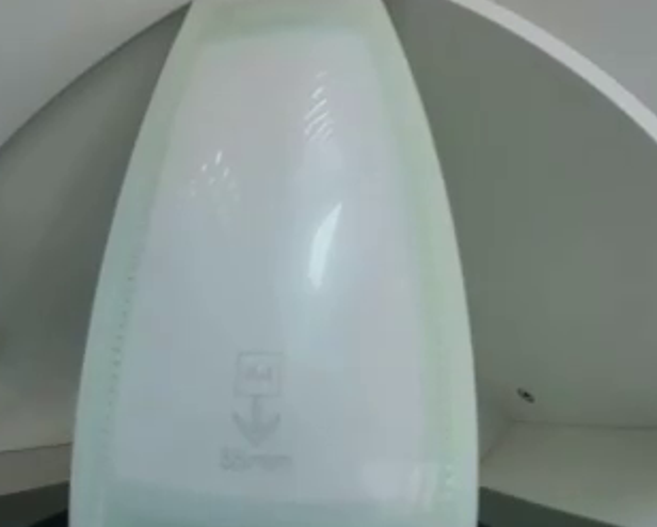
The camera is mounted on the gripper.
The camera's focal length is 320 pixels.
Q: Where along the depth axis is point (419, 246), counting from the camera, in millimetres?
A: Roughly 66 mm
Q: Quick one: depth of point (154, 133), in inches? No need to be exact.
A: Roughly 3 in
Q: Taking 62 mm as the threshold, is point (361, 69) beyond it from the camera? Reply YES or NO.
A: YES
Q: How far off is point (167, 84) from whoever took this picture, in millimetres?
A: Roughly 76 mm
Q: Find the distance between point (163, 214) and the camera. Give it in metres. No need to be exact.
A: Roughly 0.06 m
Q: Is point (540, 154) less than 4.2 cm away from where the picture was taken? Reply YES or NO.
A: NO
